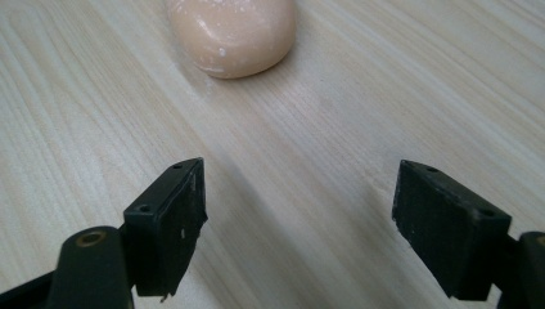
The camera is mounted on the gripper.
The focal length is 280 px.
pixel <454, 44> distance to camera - 0.137 metres
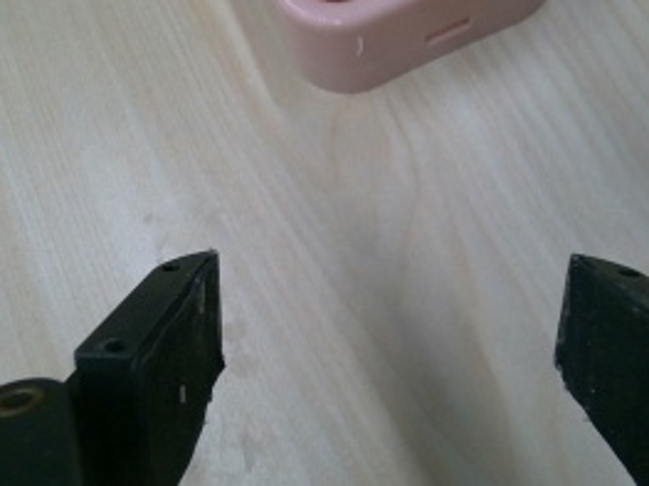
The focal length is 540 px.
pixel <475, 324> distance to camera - 0.149 metres
